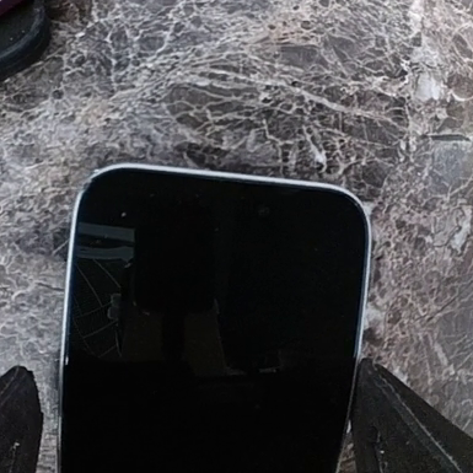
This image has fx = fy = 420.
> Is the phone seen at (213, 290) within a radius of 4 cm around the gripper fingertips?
yes
